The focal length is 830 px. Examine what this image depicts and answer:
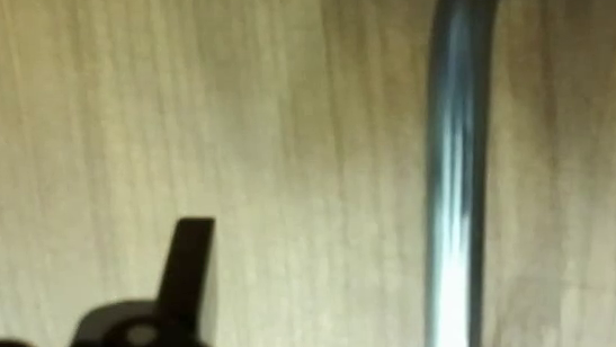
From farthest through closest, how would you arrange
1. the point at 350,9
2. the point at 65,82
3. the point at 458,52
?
1. the point at 65,82
2. the point at 350,9
3. the point at 458,52

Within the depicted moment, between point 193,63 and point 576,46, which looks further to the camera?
point 193,63

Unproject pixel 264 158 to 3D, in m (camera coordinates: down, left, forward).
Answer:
(-0.003, 0.010, 0.180)

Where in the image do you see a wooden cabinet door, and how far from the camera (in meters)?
(18, 47), 0.189 meters

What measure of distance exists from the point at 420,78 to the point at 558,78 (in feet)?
0.085

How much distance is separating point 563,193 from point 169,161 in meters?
0.085

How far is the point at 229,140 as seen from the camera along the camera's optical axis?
0.595 ft

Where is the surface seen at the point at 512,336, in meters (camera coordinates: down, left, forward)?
(0.035, -0.044, 0.177)

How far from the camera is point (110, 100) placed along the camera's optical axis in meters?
0.187

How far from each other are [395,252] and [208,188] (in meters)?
0.044

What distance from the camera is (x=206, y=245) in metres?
0.145

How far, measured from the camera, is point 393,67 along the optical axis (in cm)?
16.5

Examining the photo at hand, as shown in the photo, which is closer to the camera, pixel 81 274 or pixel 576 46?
pixel 576 46

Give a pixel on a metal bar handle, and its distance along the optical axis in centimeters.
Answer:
[456,216], 14.4 centimeters

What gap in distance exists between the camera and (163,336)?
0.377 feet

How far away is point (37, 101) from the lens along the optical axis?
0.632ft

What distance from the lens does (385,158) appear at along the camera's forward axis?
6.77 inches

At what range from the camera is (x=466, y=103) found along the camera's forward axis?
13.9 cm

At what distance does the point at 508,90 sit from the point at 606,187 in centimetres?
2.7
